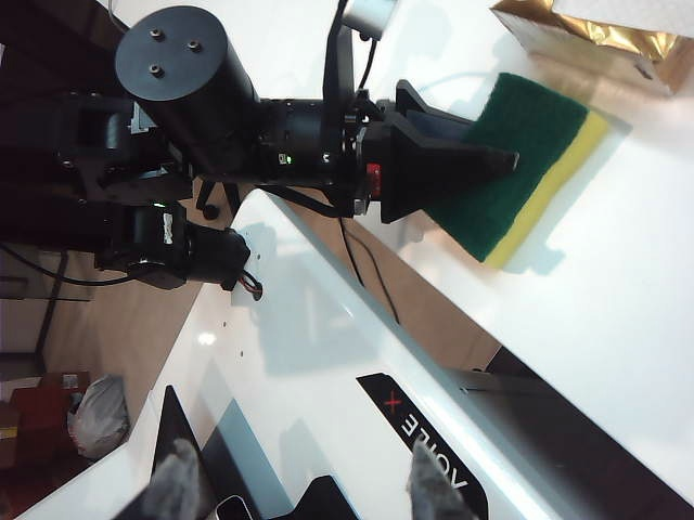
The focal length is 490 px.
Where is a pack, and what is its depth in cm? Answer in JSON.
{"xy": [586, 31], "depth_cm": 23.8}
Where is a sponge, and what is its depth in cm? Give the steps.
Location: (532, 163)
Endpoints: (471, 254), (559, 93)
Size in the image = sqrt((559 - 471)^2 + (254 - 93)^2) = 183 px
Actual size ≈ 10.2 cm
Distance from the camera = focal length * actual size / size in the image = 490 * 10.2 / 183 = 27.3 cm
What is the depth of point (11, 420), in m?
2.69
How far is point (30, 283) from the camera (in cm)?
362.8
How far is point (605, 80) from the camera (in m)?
0.28
